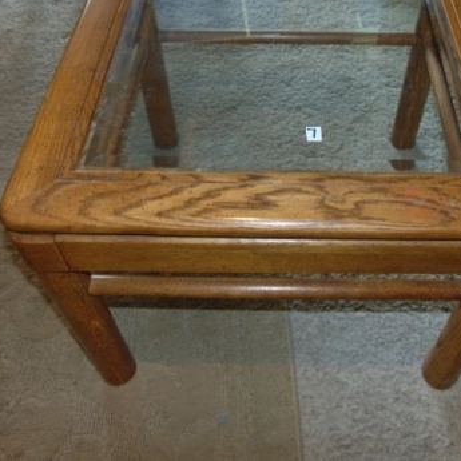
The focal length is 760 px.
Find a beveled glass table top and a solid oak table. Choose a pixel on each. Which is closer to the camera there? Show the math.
Beveled glass table top: pixel (283, 70), depth ~ 121.3 cm
Solid oak table: pixel (285, 143), depth ~ 104.3 cm
Compare the depths: 104.3 < 121.3
Closer to the camera: solid oak table
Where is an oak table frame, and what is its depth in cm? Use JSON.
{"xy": [289, 206], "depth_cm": 85.5}
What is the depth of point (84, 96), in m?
0.952
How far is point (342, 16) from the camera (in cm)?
129.5
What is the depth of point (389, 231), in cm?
84.7
